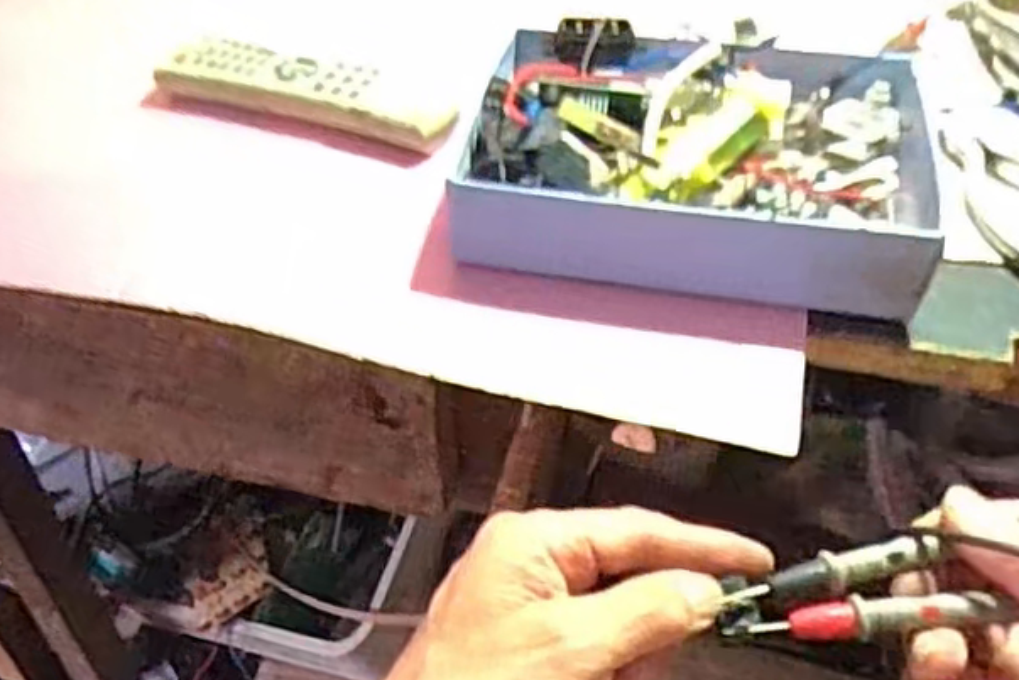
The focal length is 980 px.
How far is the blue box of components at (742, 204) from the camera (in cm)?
41.2
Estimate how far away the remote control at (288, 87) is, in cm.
49.0
